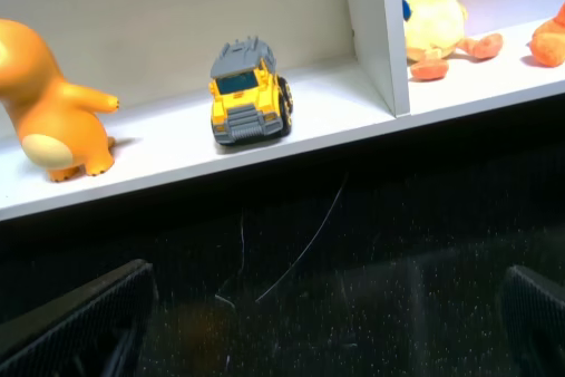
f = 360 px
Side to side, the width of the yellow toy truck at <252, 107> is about 65 mm.
